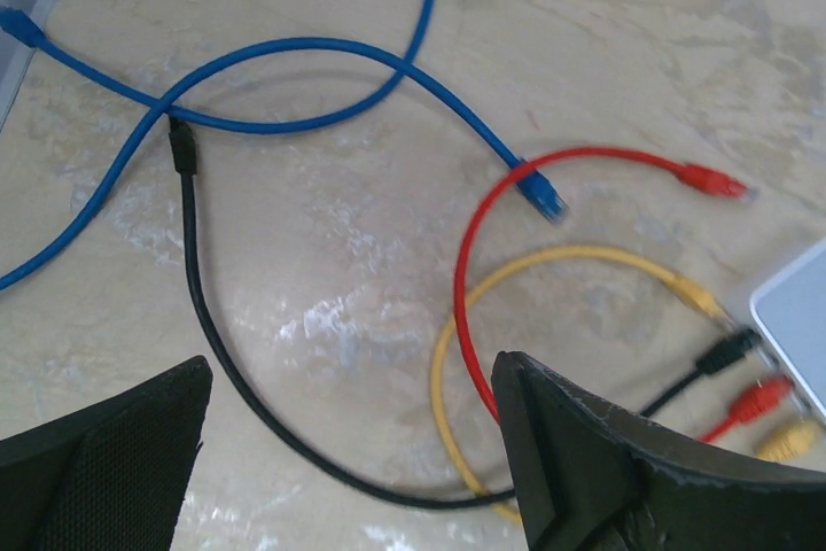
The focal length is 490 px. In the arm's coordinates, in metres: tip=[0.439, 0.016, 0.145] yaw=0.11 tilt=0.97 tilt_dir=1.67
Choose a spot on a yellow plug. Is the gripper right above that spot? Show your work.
Yellow plug: at (795, 435)
Going straight down, the gripper lands at: (363, 351)
Offset right in the picture ~ 0.235 m
Offset up in the picture ~ -0.043 m
Picture right, in the arm's axes = (cos(yaw), sin(yaw)) = (cos(0.11), sin(0.11)) = (0.994, 0.110)
Picture up, in the arm's axes = (-sin(yaw), cos(yaw)) = (-0.110, 0.994)
Move = offset right * picture right + offset up * picture up = 0.235 * (0.994, 0.110) + (-0.043) * (-0.110, 0.994) = (0.238, -0.017) m
Goal = tip + move = (0.439, 0.016) + (0.238, -0.017) = (0.677, -0.001) m
Distance to move = sqrt(0.238**2 + (-0.017)**2) = 0.239 m
Lined up (within 0.02 m)? 0.239 >= 0.02, so no
